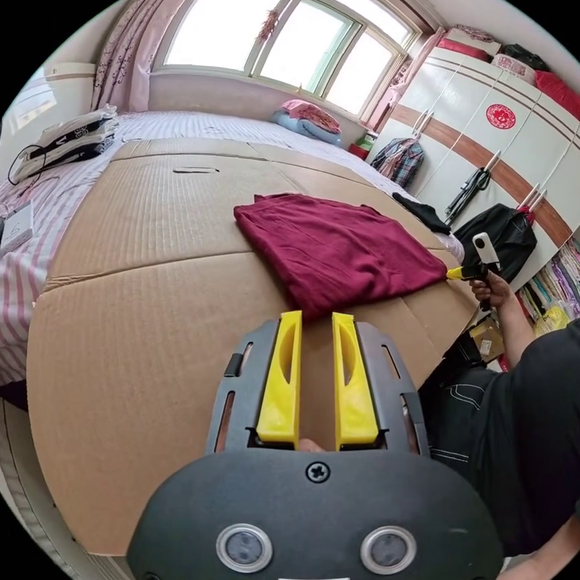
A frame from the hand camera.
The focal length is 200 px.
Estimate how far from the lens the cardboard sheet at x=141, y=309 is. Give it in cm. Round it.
24cm

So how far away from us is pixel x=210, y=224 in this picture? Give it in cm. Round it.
41cm

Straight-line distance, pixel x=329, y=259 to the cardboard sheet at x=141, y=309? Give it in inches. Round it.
13in

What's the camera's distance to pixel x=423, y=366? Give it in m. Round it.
0.32m

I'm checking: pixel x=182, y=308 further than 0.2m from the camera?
Yep

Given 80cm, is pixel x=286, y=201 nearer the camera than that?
Yep

